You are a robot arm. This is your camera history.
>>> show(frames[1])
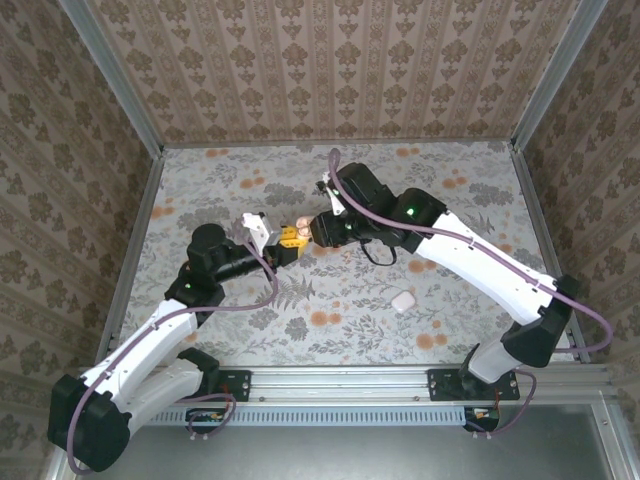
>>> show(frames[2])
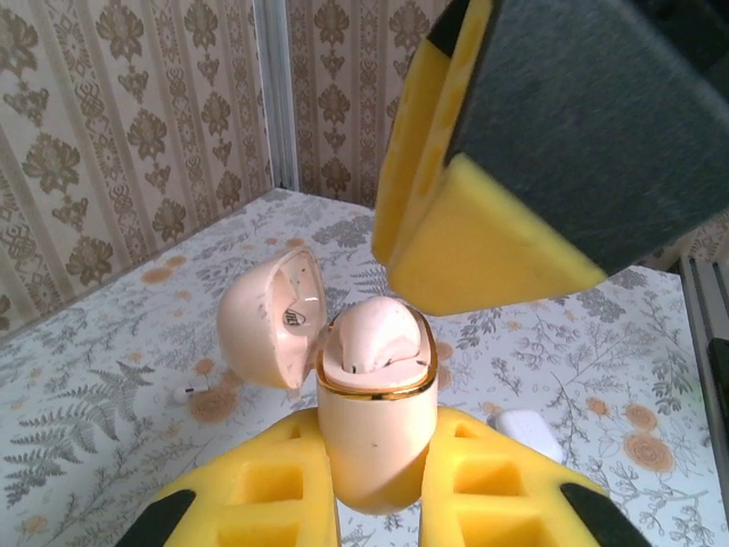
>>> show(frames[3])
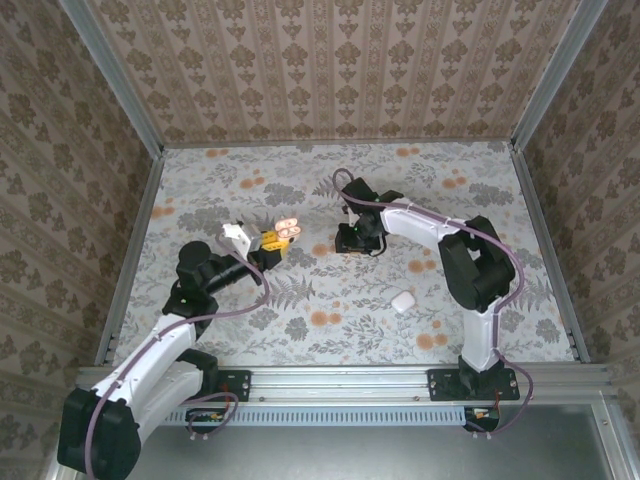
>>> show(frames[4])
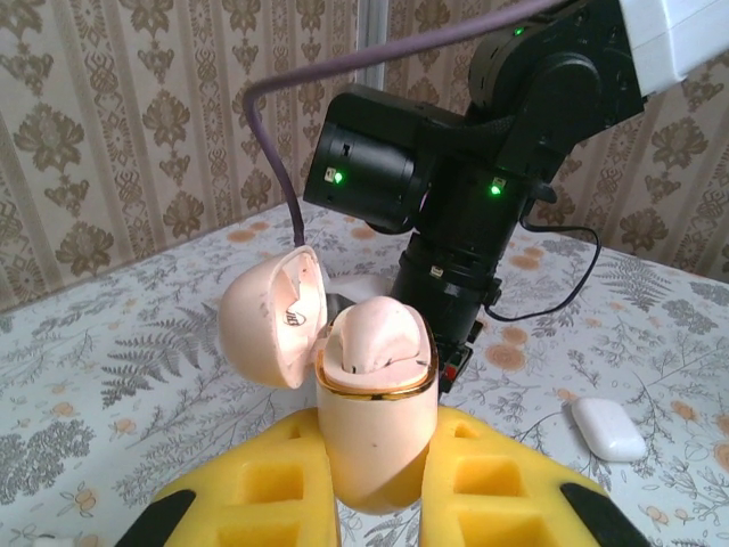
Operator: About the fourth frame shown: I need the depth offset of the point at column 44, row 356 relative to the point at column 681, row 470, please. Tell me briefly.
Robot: My estimate is 68 millimetres.
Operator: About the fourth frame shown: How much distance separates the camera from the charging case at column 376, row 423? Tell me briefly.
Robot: I'd estimate 70 millimetres.
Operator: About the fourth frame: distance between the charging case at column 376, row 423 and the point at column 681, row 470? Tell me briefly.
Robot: About 397 millimetres, straight-line.
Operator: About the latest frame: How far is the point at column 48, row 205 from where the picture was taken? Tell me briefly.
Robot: Estimated at 503 millimetres.
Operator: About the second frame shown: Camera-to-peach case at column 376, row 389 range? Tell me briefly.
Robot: The depth is 70 millimetres.
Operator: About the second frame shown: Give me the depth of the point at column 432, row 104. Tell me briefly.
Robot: About 119 millimetres.
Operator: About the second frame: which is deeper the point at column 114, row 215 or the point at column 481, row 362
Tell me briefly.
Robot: That would be the point at column 114, row 215.
